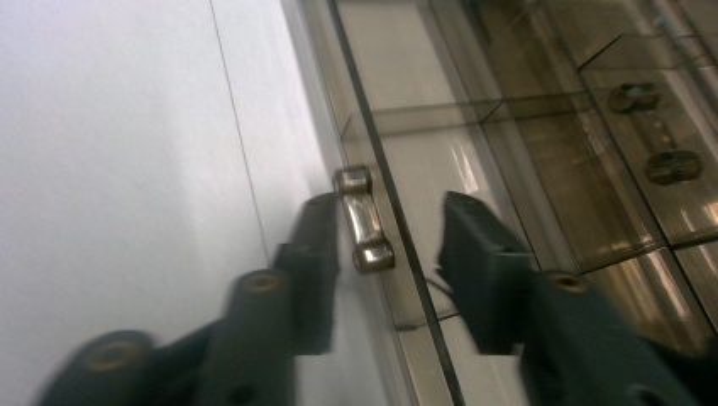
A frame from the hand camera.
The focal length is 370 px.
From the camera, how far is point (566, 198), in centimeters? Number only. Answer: 15.3
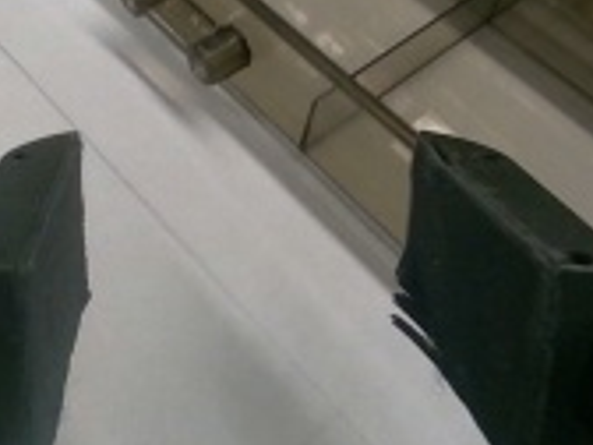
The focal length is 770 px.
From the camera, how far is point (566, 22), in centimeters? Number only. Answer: 20.6
